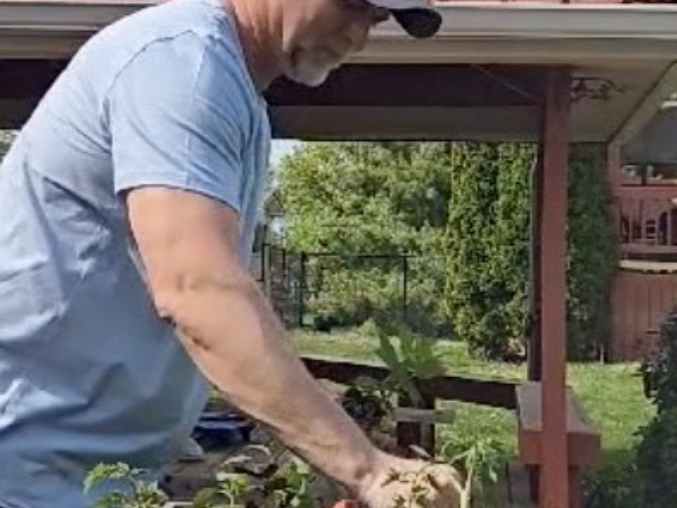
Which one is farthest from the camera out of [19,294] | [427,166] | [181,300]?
[427,166]

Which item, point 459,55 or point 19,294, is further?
point 459,55

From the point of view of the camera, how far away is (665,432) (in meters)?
6.54

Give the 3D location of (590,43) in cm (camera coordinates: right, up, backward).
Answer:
(85, 72, -567)

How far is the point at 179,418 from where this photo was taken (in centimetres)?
182

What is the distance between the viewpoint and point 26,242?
1687 millimetres

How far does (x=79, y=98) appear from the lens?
1.66m

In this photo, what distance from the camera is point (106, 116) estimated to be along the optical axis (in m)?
1.60

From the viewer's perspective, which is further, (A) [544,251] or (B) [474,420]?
(B) [474,420]

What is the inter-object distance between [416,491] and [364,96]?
7.02m

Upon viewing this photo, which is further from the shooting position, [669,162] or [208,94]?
[669,162]

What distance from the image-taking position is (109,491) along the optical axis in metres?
1.72

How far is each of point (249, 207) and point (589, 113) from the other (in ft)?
23.1

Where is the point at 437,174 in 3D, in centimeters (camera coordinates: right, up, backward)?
(132, 107, -2240)

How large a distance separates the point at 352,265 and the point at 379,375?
1382cm

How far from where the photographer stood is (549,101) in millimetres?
6175

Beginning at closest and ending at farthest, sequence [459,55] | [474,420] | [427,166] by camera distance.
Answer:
1. [459,55]
2. [474,420]
3. [427,166]

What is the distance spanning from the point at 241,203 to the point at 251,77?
178 mm

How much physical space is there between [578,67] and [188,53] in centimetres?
459

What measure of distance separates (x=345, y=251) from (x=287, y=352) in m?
20.6

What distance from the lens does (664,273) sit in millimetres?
16188

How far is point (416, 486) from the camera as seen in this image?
1453 mm

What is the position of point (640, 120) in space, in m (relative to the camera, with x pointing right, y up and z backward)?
(1.51, 0.68, -8.46)
